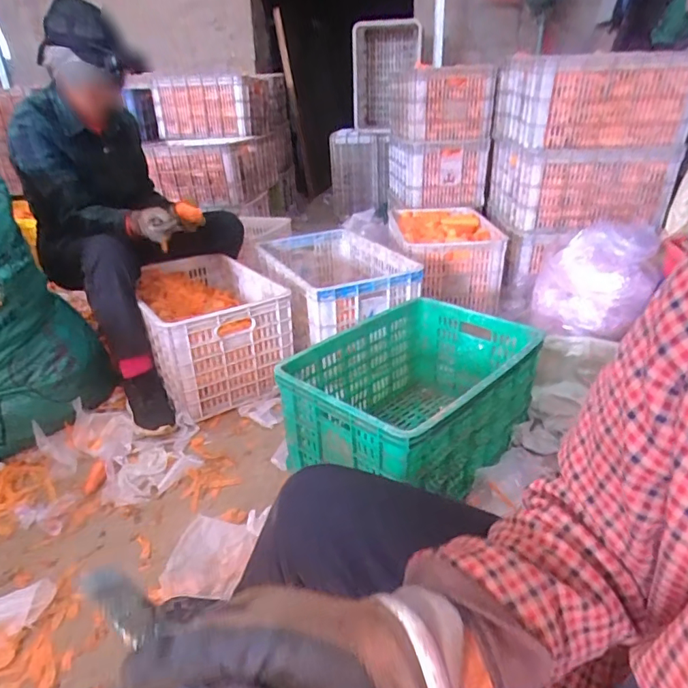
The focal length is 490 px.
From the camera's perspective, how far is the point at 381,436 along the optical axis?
0.796 meters

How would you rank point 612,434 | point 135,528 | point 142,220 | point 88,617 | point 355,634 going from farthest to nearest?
point 142,220 > point 135,528 > point 88,617 > point 612,434 > point 355,634

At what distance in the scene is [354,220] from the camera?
2.308 metres

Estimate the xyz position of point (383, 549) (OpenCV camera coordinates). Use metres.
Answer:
(0.034, 0.179, 0.429)

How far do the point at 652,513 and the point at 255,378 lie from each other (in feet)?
3.630

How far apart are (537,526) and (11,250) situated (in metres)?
1.202

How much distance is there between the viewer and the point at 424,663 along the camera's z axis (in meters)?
0.236

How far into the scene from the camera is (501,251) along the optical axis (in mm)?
1595

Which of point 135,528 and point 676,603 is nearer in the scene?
point 676,603

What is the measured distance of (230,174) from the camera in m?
2.385

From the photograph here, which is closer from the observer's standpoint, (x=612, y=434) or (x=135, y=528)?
(x=612, y=434)

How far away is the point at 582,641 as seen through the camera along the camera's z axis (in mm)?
273

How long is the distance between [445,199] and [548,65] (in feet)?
1.987

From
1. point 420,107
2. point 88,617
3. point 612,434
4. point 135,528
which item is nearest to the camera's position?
point 612,434

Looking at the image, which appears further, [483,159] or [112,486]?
[483,159]

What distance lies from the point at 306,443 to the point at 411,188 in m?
1.340

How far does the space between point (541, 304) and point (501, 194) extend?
0.727m

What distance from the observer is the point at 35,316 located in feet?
3.684

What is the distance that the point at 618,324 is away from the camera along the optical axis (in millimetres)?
1172

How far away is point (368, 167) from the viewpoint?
2710 millimetres

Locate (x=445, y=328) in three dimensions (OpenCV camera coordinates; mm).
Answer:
(253, -38, 1223)

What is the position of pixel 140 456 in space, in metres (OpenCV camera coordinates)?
(-0.465, 0.258, 1.127)

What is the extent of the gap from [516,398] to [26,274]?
109.7 centimetres
